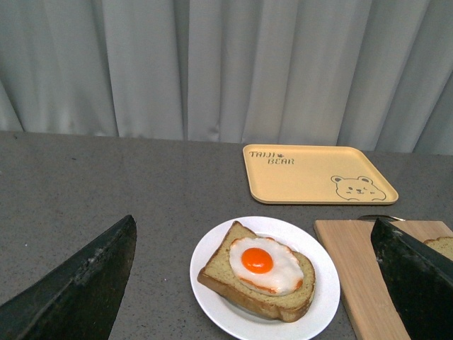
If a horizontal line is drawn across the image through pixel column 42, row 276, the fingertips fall above it.
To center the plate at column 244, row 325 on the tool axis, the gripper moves 0.5 in to the right and 9.6 in down.
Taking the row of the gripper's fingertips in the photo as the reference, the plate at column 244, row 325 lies below it.
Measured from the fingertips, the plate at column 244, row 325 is 10.6 in away.
